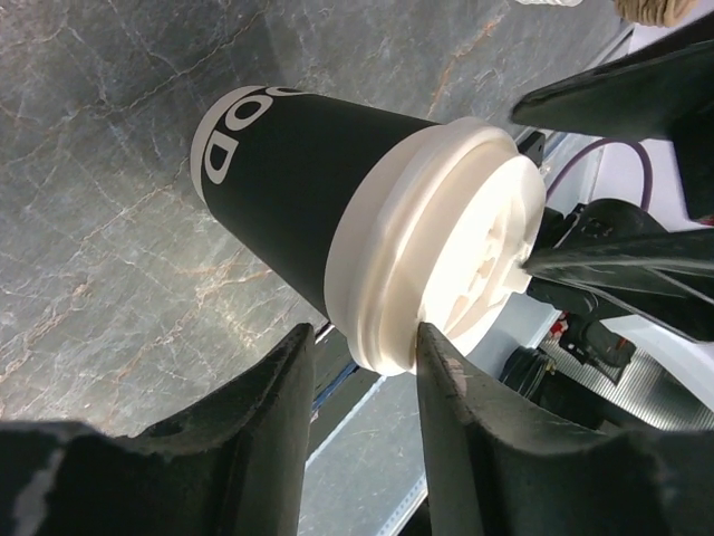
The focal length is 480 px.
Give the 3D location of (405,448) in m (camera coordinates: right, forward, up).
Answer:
(0.059, 0.582, -0.218)

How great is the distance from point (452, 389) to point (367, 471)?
47.7 centimetres

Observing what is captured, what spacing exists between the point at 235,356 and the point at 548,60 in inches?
13.80

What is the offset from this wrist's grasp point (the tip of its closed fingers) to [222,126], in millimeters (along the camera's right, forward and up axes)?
(-53, 35, 73)

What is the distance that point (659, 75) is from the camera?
16.4cm

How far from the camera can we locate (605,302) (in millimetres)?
346

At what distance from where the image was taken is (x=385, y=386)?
0.452m

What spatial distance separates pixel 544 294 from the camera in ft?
1.225

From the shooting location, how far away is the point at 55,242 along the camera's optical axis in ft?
0.572

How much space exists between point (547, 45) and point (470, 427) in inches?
15.99

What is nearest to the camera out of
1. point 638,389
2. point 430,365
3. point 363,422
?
point 430,365

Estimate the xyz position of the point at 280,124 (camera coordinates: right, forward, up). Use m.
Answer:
(-0.026, 0.167, 0.049)

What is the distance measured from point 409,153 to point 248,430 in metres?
0.086

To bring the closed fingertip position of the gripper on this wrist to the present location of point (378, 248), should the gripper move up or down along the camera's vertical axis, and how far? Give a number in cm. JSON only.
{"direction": "up", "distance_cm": 2.4}

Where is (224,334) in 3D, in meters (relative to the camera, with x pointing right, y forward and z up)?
(-0.071, 0.262, -0.036)

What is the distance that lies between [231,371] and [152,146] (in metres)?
0.142

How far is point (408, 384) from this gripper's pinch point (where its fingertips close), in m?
0.363

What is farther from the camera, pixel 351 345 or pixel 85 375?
pixel 85 375

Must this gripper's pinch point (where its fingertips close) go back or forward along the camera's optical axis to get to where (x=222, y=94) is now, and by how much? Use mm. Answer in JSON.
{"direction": "forward", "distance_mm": 47}

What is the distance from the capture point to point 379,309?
0.418ft

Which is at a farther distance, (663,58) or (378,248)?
(663,58)

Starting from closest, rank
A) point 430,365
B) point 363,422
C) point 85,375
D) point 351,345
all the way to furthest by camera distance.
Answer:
point 430,365
point 351,345
point 85,375
point 363,422

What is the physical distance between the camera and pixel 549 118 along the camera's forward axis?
0.186 m

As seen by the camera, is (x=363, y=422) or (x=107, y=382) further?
(x=363, y=422)

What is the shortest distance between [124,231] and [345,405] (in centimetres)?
26.2

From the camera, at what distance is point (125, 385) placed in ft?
0.745

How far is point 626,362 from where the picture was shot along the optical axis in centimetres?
386.0
